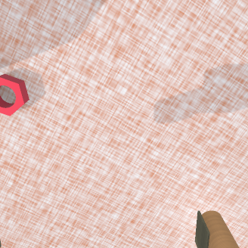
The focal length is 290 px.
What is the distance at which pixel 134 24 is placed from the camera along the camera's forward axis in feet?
0.682

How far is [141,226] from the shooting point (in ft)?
0.863

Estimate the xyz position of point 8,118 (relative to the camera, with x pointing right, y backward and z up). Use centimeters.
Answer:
(-9.1, -22.7, 0.4)

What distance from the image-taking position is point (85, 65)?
0.708 ft

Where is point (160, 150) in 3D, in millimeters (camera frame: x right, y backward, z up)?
(31, -240, -22)

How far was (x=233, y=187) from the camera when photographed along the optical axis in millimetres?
253

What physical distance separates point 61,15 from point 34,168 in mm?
124

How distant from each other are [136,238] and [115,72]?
155mm

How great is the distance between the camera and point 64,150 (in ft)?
0.777

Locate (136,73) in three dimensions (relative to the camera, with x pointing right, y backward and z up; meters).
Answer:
(0.009, -0.219, 0.039)

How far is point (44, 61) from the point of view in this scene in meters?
0.214

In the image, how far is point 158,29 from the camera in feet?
0.687

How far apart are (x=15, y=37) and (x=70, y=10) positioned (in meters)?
0.044

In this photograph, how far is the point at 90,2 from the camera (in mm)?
202

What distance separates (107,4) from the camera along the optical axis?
20.3cm

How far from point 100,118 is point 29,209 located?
10.6 cm
